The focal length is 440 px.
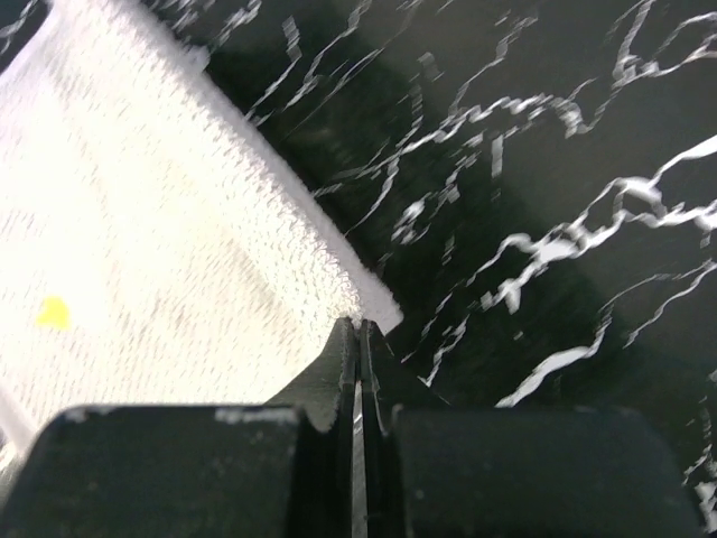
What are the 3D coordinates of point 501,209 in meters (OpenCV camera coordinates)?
(0.063, -0.029, 0.198)

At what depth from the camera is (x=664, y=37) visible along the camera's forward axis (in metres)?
0.19

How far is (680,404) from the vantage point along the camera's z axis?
18.6 centimetres

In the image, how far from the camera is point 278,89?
0.21 m

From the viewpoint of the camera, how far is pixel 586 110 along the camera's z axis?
0.19 metres

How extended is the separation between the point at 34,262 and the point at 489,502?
10.65 inches

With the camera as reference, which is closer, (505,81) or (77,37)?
(505,81)

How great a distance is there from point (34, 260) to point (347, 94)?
185 mm

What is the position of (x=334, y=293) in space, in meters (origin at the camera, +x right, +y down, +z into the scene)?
(-0.010, 0.007, 0.153)

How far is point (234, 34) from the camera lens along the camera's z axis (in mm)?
217

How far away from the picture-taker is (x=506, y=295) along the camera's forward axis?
0.646 ft

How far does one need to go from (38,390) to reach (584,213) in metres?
0.28

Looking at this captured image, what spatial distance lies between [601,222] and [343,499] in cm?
17.7

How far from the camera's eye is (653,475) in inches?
1.23

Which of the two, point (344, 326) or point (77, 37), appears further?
point (77, 37)

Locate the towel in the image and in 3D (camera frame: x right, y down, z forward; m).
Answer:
[146,224], at (-0.109, -0.025, 0.219)

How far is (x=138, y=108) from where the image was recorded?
216mm

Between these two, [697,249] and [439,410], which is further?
[697,249]
